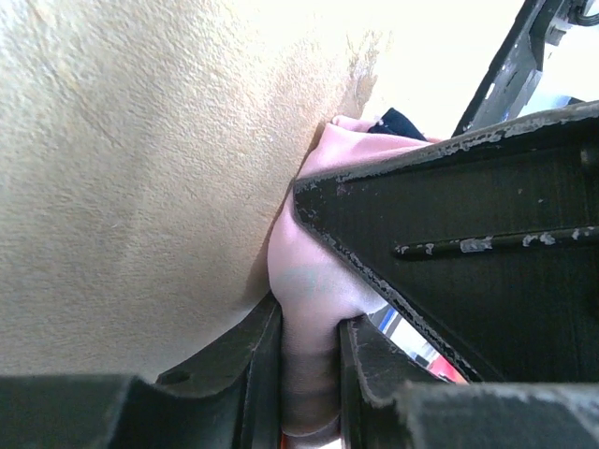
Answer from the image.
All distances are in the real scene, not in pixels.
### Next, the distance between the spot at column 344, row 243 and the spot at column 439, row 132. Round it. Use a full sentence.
Taking depth into account, the spot at column 344, row 243 and the spot at column 439, row 132 are 5 in apart.

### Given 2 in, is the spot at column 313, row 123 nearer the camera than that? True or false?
False.

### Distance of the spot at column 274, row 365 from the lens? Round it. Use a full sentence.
The spot at column 274, row 365 sits 4 in from the camera.

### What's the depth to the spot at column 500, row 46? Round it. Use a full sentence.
The scene depth at the spot at column 500, row 46 is 9 in.

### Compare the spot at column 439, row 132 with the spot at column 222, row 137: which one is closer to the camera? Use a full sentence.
Of the spot at column 439, row 132 and the spot at column 222, row 137, the one in front from the camera's view is the spot at column 222, row 137.

